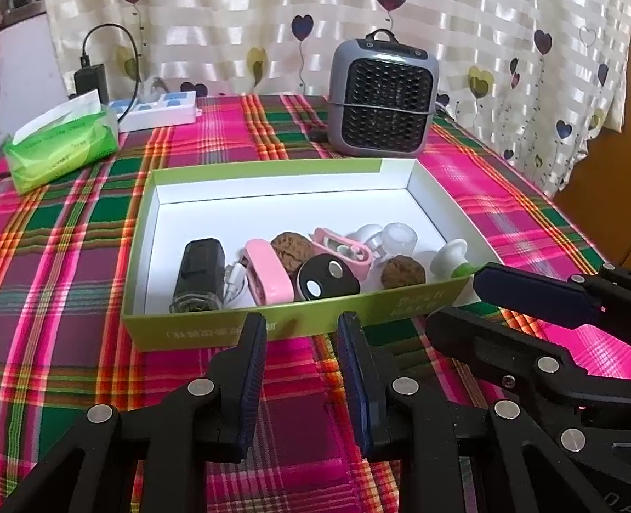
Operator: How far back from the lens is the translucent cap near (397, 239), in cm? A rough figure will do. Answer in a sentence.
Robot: Measured from the camera, the translucent cap near (397, 239) is 24 centimetres away.
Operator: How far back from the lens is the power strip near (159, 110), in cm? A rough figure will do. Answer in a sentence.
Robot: Measured from the camera, the power strip near (159, 110) is 38 centimetres away.
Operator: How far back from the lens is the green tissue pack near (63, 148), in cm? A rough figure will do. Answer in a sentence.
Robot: Measured from the camera, the green tissue pack near (63, 148) is 27 centimetres away.
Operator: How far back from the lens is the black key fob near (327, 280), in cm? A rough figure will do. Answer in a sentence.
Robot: Measured from the camera, the black key fob near (327, 280) is 20 centimetres away.
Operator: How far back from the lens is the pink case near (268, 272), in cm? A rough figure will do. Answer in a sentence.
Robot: Measured from the camera, the pink case near (268, 272) is 20 centimetres away.
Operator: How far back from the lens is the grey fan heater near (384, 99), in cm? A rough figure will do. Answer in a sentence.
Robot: Measured from the camera, the grey fan heater near (384, 99) is 32 centimetres away.
